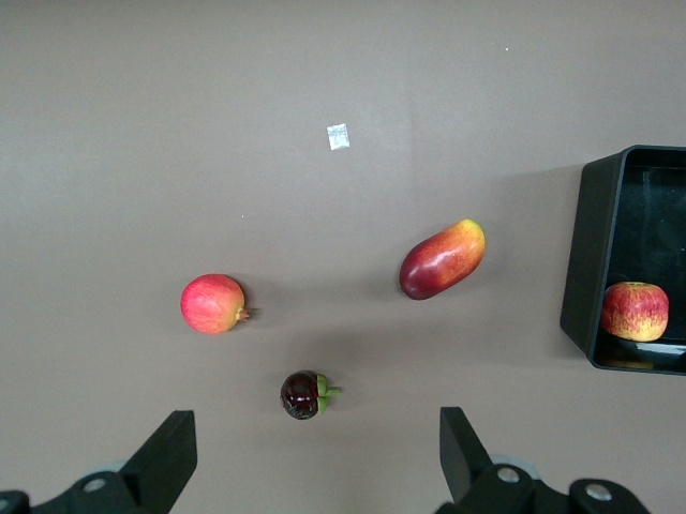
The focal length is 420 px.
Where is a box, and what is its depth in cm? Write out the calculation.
Pixel: (583, 258)
Opposite edges: (622, 151), (622, 369)
Size in pixels = 369 - 151 = 218 px
Real size ~ 23.8 cm
Distance from the camera = focal length * real size / size in pixels = 420 * 23.8 / 218 = 45.9 cm
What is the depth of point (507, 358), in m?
0.561
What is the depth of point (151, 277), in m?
0.574
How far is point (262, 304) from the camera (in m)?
0.569
